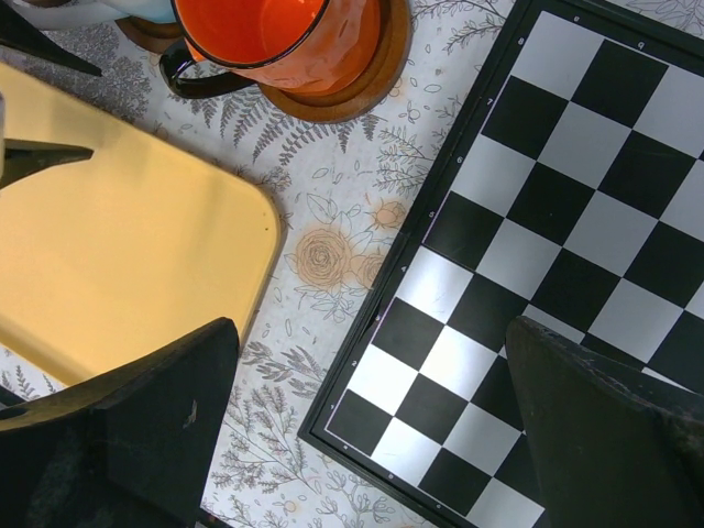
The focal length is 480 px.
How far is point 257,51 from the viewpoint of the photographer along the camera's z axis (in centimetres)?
29.4

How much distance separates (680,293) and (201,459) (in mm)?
250

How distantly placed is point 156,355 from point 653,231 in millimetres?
250

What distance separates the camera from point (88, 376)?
408mm

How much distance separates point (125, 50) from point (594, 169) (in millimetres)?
334

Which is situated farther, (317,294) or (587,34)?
(317,294)

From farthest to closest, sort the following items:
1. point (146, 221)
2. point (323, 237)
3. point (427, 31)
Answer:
point (146, 221) > point (323, 237) > point (427, 31)

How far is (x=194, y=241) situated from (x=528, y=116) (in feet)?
0.807

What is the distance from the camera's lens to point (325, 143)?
31.9 cm

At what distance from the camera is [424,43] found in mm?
292

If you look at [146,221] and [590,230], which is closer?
[590,230]

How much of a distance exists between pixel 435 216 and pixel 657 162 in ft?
0.396

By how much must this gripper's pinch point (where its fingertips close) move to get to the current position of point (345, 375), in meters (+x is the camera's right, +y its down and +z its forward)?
(-0.010, 0.054, 0.164)

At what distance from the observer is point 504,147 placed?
0.265m

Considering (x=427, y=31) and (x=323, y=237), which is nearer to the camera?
(x=427, y=31)

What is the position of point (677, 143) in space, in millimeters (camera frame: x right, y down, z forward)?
(169, -63, 238)

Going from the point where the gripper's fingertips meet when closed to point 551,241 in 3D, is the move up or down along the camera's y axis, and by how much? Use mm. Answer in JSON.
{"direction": "up", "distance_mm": 33}

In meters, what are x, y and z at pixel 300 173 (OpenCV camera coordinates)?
(-0.035, -0.062, 0.327)

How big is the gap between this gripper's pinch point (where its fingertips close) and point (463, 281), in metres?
0.145

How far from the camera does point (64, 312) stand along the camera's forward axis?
0.408 m

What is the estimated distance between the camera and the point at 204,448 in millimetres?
121

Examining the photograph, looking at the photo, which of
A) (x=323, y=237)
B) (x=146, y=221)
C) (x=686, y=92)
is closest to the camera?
(x=686, y=92)

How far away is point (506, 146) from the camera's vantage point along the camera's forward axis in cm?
26.4

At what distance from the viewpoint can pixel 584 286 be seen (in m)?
0.260

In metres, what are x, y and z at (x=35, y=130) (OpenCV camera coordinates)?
(-0.254, -0.107, 0.392)

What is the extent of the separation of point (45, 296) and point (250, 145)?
23.1cm

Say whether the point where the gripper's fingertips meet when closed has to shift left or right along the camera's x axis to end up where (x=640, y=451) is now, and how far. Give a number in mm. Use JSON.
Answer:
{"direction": "right", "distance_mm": 39}
